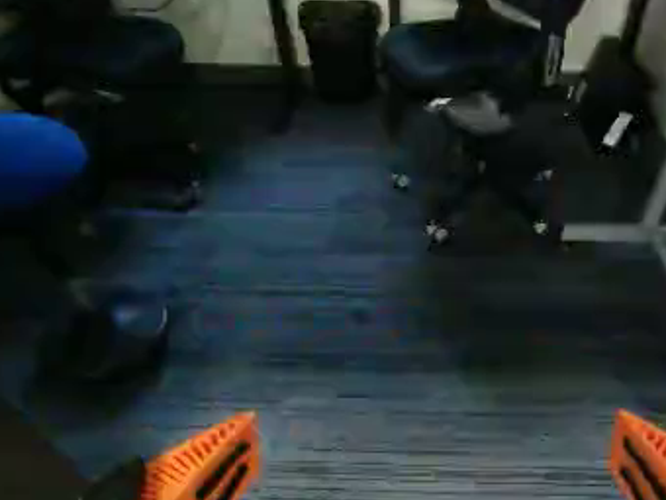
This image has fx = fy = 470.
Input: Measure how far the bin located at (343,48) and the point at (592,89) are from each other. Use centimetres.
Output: 116.8 cm.
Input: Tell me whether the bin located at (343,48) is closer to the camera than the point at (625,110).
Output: No.
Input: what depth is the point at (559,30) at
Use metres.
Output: 1.189 m.
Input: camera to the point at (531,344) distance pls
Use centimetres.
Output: 118.1 cm.
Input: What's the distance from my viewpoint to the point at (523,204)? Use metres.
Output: 1.607 m.
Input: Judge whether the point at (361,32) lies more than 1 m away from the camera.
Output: Yes.
